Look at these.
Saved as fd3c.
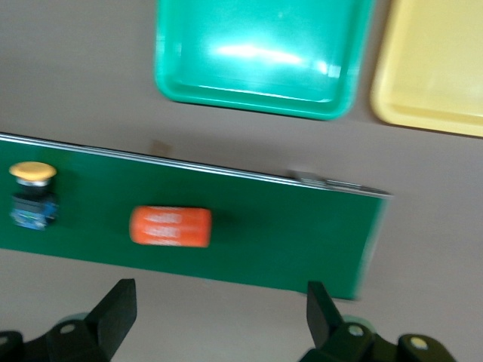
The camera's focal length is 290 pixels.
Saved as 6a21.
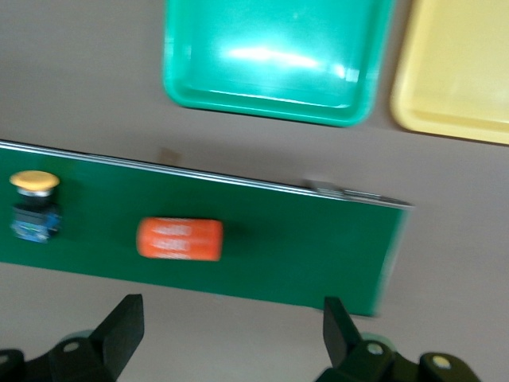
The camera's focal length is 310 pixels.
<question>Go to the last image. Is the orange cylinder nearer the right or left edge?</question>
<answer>Left</answer>
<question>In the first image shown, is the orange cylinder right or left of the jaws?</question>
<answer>Left</answer>
